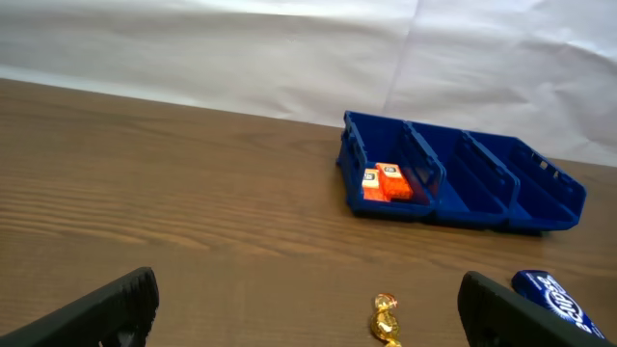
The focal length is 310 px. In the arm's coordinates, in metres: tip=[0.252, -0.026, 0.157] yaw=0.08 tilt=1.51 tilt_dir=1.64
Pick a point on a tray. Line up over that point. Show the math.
Tray: pixel (483, 188)
Where the gripper would land: below the picture
Error right in the picture: about 0.253 m
Error up in the picture: about 0.305 m
Picture right, in the arm's axes = (cos(yaw), sin(yaw)) = (cos(0.08), sin(0.08)) = (0.997, 0.080)
Picture up, in the arm's axes = (-sin(yaw), cos(yaw)) = (-0.080, 0.997)
Move = error right * picture right + error up * picture up = 0.253 * (0.997, 0.080) + 0.305 * (-0.080, 0.997) = (0.228, 0.324) m
New position = tip + move = (0.252, -0.026) + (0.228, 0.324) = (0.480, 0.298) m
Distance to move = sqrt(0.228^2 + 0.324^2) = 0.396 m
Lined up to begin with (within 0.02 m)? 0.396 >= 0.02, so no
